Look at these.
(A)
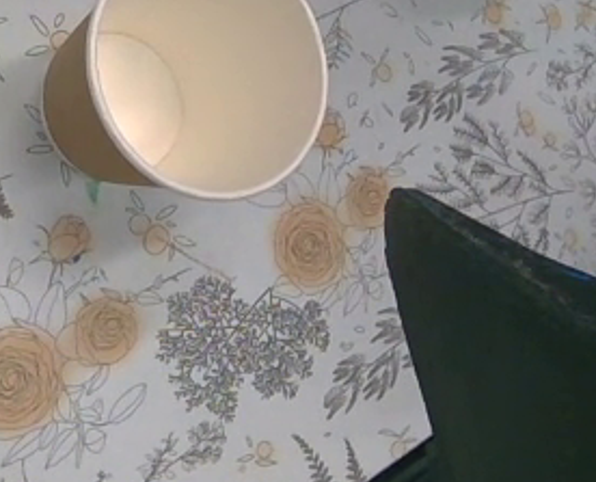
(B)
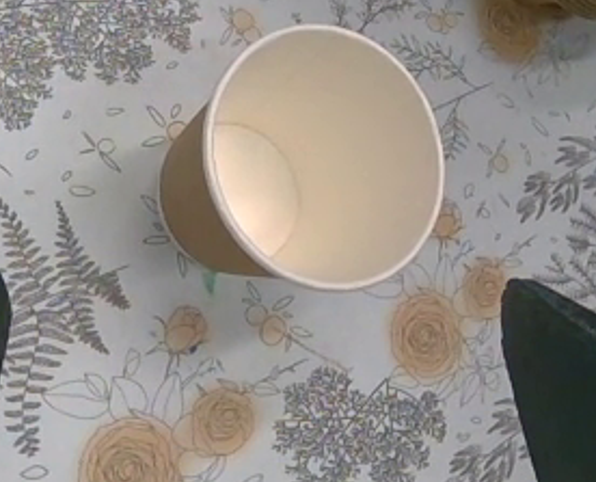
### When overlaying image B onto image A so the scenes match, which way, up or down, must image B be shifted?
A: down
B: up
B

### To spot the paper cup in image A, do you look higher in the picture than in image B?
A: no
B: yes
B

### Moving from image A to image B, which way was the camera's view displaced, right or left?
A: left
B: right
A

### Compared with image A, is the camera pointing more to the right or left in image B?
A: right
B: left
B

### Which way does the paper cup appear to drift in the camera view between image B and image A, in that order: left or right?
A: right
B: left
B

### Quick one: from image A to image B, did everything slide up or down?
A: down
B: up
A

